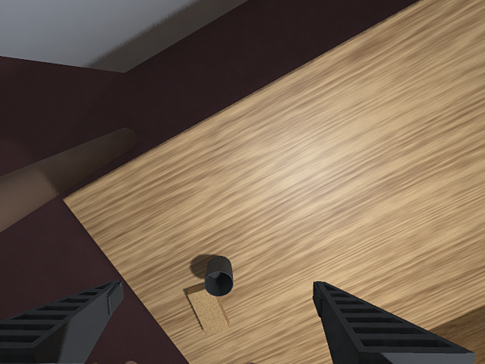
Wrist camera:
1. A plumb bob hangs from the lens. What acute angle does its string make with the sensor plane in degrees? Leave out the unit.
73
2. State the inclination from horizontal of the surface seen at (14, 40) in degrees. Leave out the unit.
90
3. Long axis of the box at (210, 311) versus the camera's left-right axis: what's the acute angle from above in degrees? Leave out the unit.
71
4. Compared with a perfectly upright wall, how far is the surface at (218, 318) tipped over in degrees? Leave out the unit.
89
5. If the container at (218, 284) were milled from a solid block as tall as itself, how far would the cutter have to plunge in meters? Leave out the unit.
0.045
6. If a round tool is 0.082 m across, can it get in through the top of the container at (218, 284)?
No
